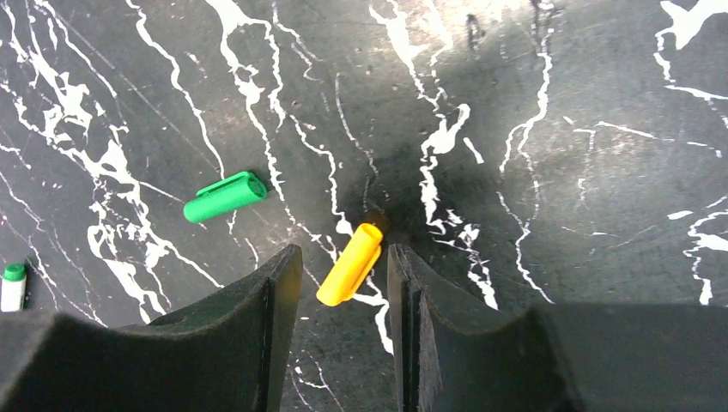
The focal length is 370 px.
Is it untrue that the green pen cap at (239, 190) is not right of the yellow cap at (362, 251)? no
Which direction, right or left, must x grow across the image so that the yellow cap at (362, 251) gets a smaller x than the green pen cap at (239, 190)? left
